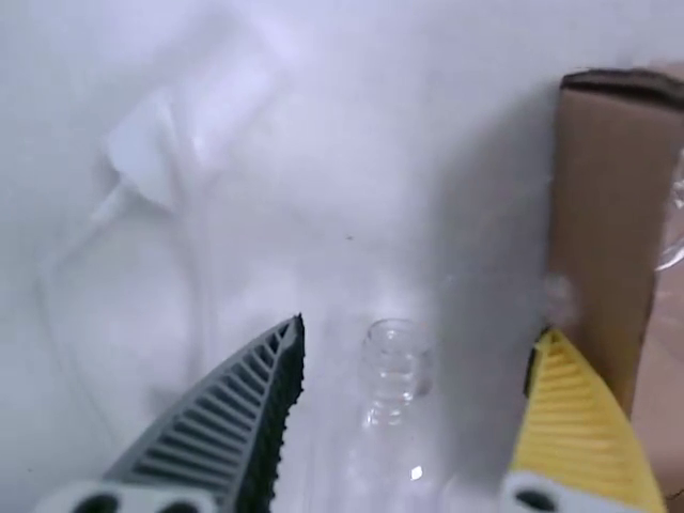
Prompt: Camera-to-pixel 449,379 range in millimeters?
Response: approx. 154 millimetres

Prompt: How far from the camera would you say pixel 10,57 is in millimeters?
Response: approx. 117 millimetres

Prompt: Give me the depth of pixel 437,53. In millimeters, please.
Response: approx. 119 millimetres

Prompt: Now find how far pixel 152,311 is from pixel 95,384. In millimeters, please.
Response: approx. 33 millimetres

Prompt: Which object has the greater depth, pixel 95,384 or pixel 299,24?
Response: pixel 95,384

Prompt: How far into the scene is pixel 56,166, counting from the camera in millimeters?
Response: approx. 127 millimetres

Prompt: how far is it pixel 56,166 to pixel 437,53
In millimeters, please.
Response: approx. 102 millimetres

